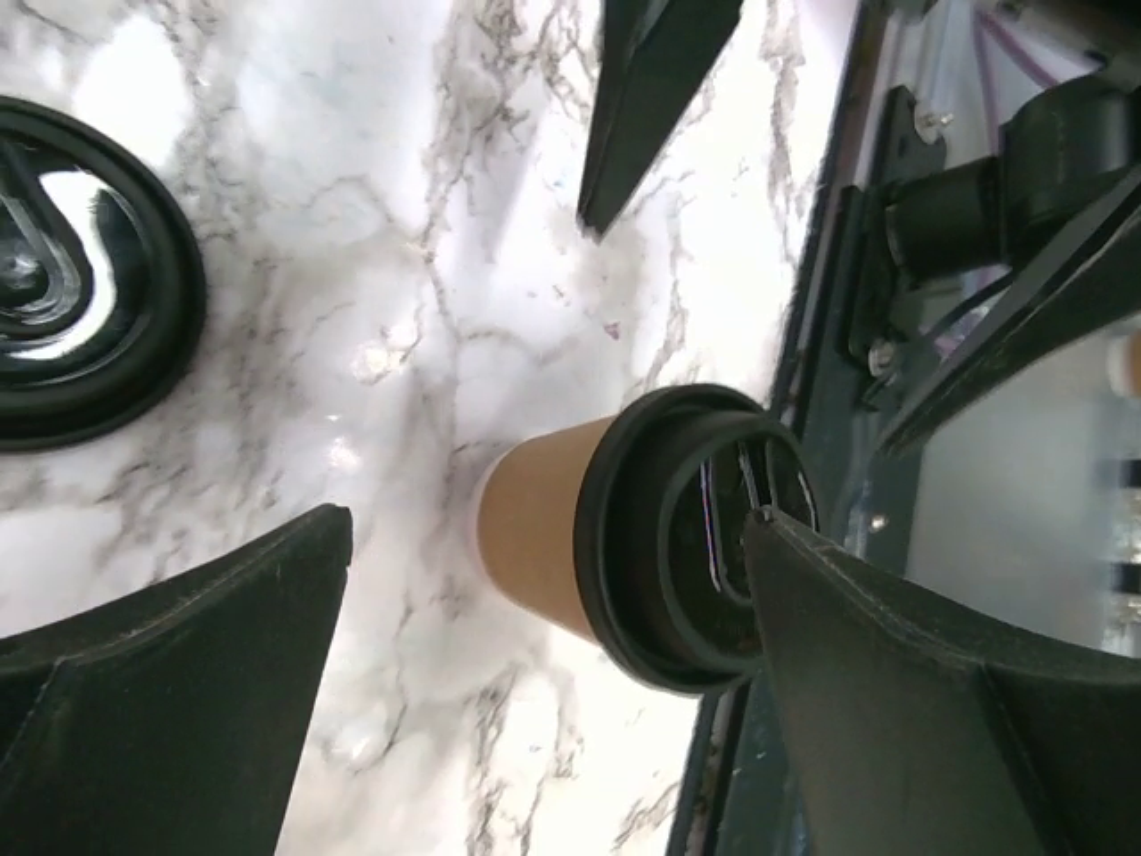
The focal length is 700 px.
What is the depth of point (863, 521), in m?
0.411
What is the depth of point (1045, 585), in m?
0.576
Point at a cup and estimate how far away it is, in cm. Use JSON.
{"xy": [608, 518], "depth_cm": 18.0}
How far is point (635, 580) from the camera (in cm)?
17.3
